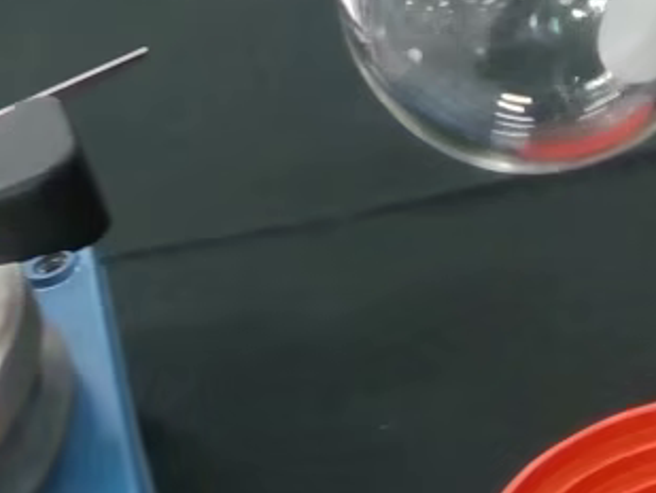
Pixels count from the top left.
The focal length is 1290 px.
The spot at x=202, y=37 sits 613 mm from the camera.
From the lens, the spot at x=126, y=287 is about 448 mm away.
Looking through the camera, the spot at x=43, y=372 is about 282 mm away.
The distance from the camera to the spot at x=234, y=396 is 380 mm.
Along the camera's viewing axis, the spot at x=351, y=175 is 468 mm out.
